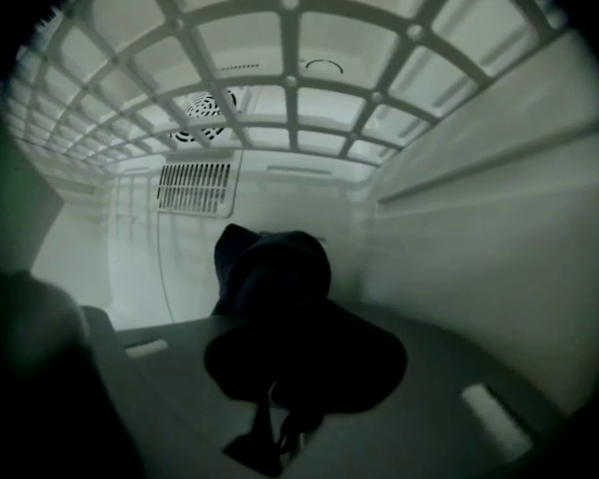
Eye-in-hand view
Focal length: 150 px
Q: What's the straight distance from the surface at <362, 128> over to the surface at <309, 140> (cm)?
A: ~6.6 cm.
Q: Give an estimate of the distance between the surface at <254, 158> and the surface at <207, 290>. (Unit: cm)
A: ~12.9 cm.
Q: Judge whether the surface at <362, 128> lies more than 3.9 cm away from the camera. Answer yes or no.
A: Yes.
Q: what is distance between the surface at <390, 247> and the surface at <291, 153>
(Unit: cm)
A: ~10.9 cm.
